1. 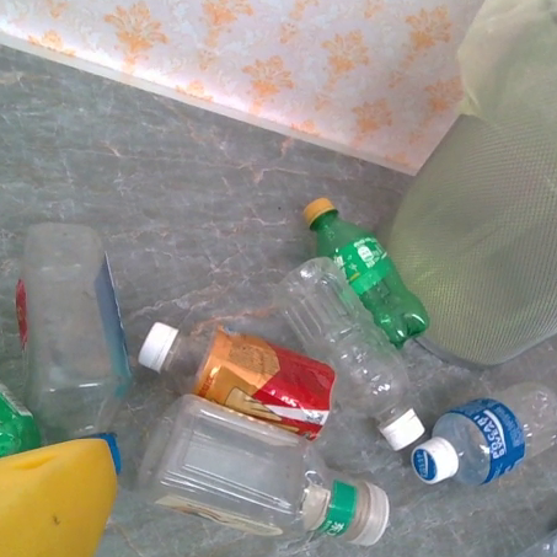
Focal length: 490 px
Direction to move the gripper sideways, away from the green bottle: left.
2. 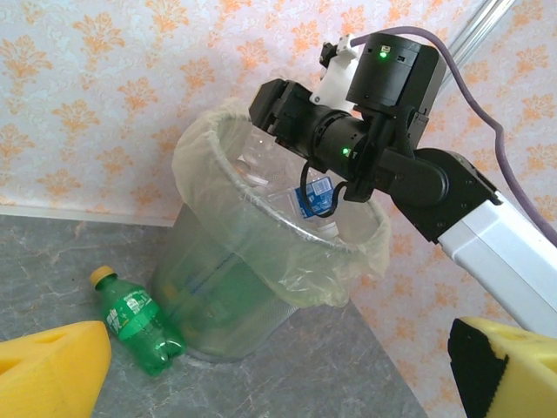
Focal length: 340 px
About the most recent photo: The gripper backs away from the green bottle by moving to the right.
